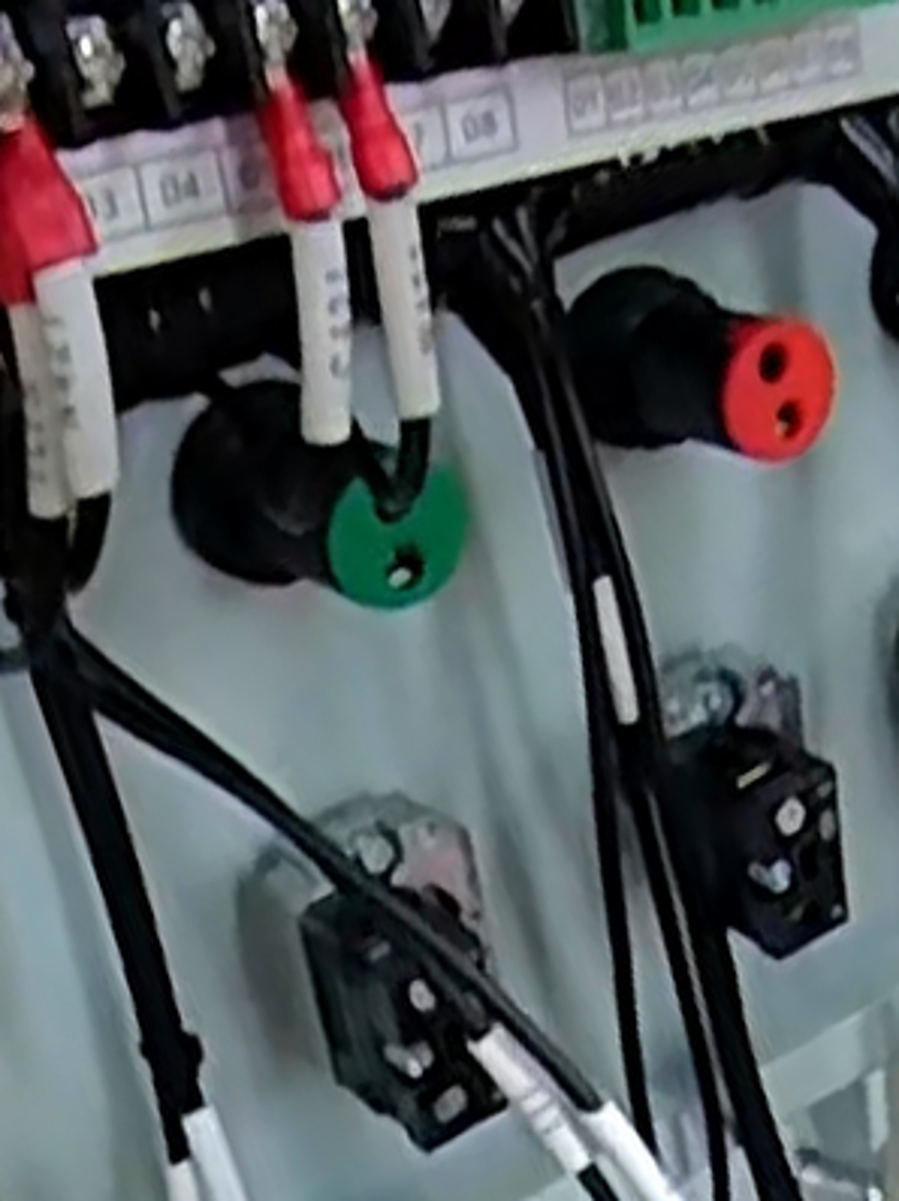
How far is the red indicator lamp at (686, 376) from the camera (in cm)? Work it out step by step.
Opposite edges: (567, 348), (837, 376)
Physical span ≈ 4.1 cm
Span in pixels = sqrt((837 - 567)^2 + (376 - 348)^2) = 271 px
Focal length ≈ 2030 px
Distance from the camera = focal length * physical span / span in pixels = 2030 * 4.1 / 271 = 30.7 cm
